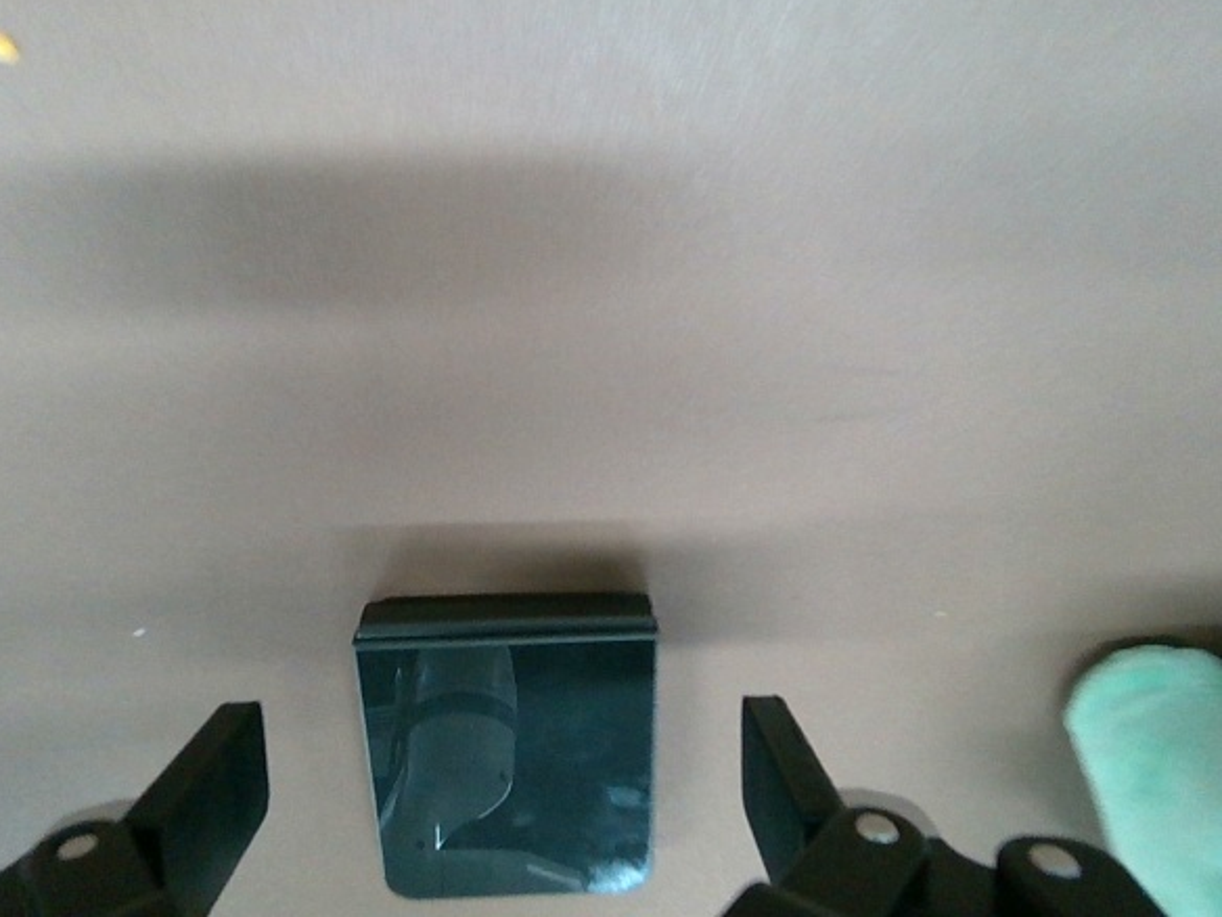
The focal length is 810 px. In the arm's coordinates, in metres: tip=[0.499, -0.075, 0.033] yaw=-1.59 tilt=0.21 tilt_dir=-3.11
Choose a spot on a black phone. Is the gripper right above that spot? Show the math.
Black phone: at (507, 740)
Going straight down, the gripper lands at: (507, 652)
Gap right in the image ≈ -0.001 m
Gap up in the image ≈ -0.023 m
Image right, in the arm's axes = (cos(yaw), sin(yaw)) = (cos(-1.59), sin(-1.59)) = (-0.019, -1.000)
Image up, in the arm's axes = (-sin(yaw), cos(yaw)) = (1.000, -0.019)
Move = gap right · image right + gap up · image up = -0.001 · (-0.019, -1.000) + (-0.023) · (1.000, -0.019) = (-0.023, 0.001) m
Goal = tip + move = (0.499, -0.075) + (-0.023, 0.001) = (0.476, -0.074) m
Distance to move = √((-0.023)² + 0.001²) = 0.023 m
Lined up (within 0.02 m)? 0.023 ≥ 0.02, so no
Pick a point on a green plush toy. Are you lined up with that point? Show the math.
Green plush toy: at (1149, 771)
Going straight down, the gripper lands at: (507, 652)
Gap right in the image ≈ 0.146 m
Gap up in the image ≈ -0.025 m
Image right, in the arm's axes = (cos(yaw), sin(yaw)) = (cos(-1.59), sin(-1.59)) = (-0.019, -1.000)
Image up, in the arm's axes = (-sin(yaw), cos(yaw)) = (1.000, -0.019)
Move = gap right · image right + gap up · image up = 0.146 · (-0.019, -1.000) + (-0.025) · (1.000, -0.019) = (-0.028, -0.146) m
Goal = tip + move = (0.499, -0.075) + (-0.028, -0.146) = (0.471, -0.221) m
Distance to move = √((-0.028)² + (-0.146)²) = 0.149 m
Lined up (within 0.02 m)? 0.149 ≥ 0.02, so no
